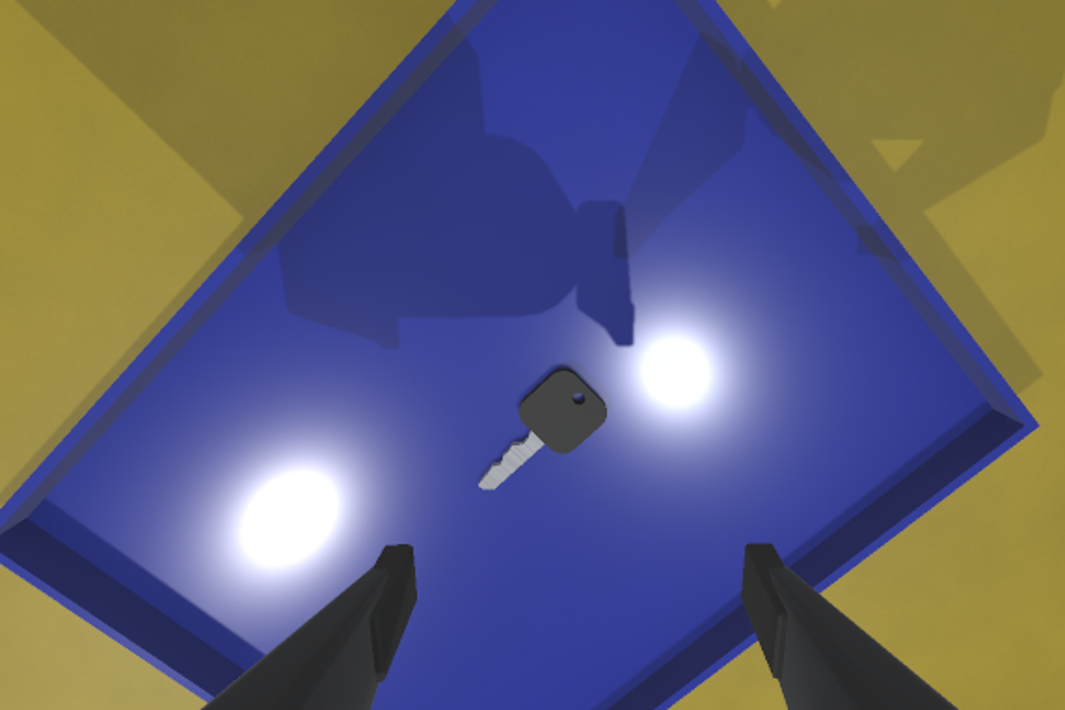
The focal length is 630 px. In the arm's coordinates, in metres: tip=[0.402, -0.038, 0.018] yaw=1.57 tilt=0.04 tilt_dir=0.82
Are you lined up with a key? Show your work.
Key: pixel (552, 422)
Where the gripper would land: (573, 415)
Gap right in the image ~ -0.007 m
Gap up in the image ~ -0.003 m
Image right, in the arm's axes = (cos(yaw), sin(yaw)) = (cos(1.57), sin(1.57)) = (0.001, 1.000)
Image up, in the arm's axes = (-sin(yaw), cos(yaw)) = (-1.000, 0.001)
Move = gap right * image right + gap up * image up = -0.007 * (0.001, 1.000) + (-0.003) * (-1.000, 0.001) = (0.003, -0.007) m
Goal = tip + move = (0.402, -0.038) + (0.003, -0.007) = (0.405, -0.045) m
Length of the move = sqrt(0.003**2 + (-0.007)**2) = 0.008 m
Lined up (within 0.02 m)? 0.008 < 0.02, so yes
